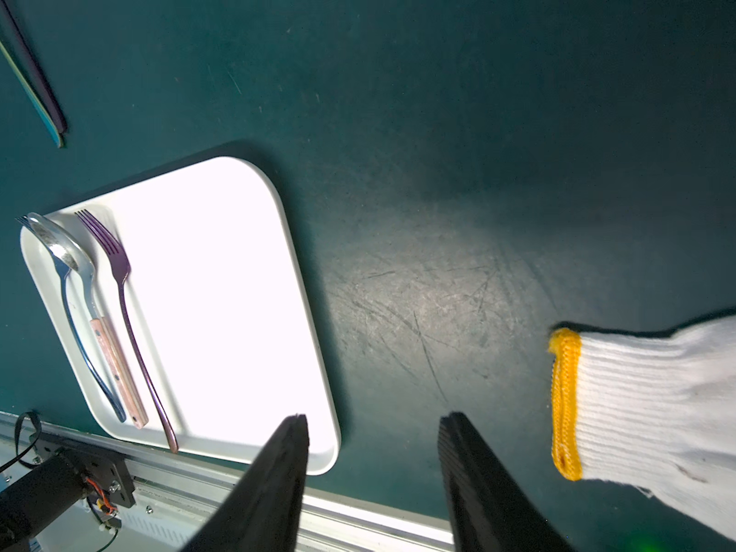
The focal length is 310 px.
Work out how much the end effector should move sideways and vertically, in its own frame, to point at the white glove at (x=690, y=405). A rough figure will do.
right by 14 centimeters; down by 3 centimeters
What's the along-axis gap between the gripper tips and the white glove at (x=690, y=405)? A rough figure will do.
4 centimeters
